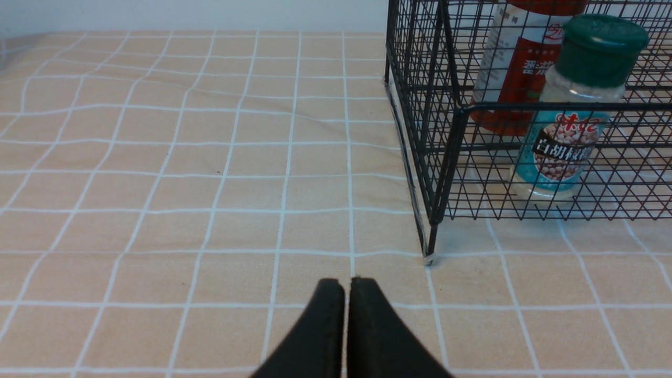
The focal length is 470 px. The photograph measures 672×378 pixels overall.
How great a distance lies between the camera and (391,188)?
0.352m

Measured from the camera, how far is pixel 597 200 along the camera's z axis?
0.346 metres

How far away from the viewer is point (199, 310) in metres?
0.269

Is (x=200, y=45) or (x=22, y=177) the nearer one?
(x=22, y=177)

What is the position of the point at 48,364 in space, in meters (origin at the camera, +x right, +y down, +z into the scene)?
(-0.148, 0.087, 0.243)

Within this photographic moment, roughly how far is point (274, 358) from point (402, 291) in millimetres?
212

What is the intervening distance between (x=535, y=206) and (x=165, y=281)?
9.90 inches

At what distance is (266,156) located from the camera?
14.90 inches

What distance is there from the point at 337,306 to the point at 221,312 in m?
0.188

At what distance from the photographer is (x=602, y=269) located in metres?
0.299

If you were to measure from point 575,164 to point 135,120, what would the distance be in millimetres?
343

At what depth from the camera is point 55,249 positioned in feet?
0.985

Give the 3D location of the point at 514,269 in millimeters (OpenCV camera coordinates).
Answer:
(111, 46, 298)

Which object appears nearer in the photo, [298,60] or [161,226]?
[161,226]

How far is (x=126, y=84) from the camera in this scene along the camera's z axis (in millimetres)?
454

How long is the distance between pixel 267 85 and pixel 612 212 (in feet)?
1.039

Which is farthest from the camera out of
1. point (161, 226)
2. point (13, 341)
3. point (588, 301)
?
point (161, 226)

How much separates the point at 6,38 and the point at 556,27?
567 millimetres

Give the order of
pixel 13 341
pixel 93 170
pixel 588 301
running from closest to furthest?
pixel 13 341 → pixel 588 301 → pixel 93 170

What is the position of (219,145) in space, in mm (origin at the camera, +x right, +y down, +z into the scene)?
(-97, -40, 386)

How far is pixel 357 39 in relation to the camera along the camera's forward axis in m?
0.550

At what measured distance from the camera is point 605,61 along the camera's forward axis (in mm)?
233

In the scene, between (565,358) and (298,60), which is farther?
(298,60)
